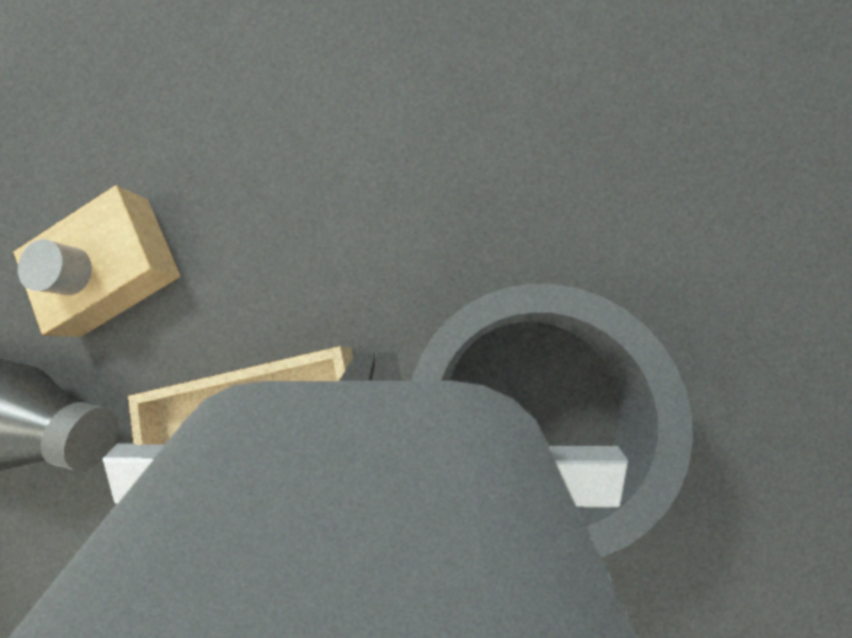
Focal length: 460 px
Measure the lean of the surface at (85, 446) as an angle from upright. 0°.
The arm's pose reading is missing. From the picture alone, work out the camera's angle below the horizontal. 81°.
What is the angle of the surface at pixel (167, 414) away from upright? 90°.
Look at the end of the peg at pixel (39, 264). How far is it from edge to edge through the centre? 2.6 centimeters.
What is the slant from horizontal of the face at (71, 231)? 0°.
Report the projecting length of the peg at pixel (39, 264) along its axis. 1.7 centimeters.
